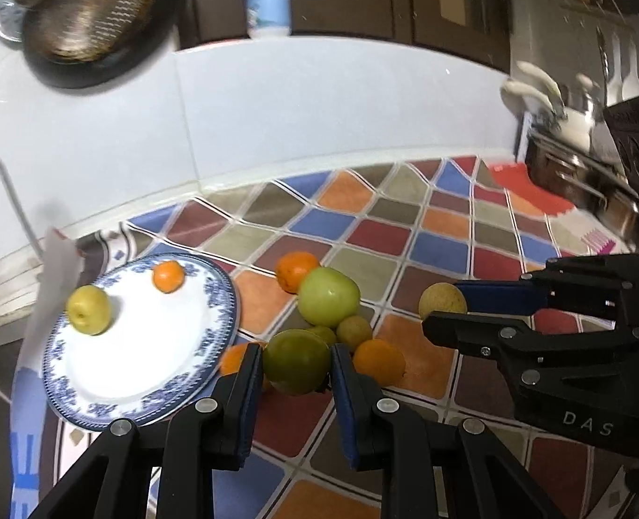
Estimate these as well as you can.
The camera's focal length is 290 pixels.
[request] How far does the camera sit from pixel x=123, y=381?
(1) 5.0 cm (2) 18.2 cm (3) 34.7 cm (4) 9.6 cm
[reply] (2) 18.2 cm
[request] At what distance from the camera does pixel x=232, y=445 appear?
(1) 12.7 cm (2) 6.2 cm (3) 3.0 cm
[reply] (2) 6.2 cm
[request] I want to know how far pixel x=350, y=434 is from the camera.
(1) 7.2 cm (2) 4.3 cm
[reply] (1) 7.2 cm
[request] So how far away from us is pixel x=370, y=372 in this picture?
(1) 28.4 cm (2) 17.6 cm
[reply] (2) 17.6 cm
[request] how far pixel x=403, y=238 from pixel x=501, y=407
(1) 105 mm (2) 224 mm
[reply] (2) 224 mm
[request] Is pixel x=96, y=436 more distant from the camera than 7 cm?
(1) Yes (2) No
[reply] (1) Yes
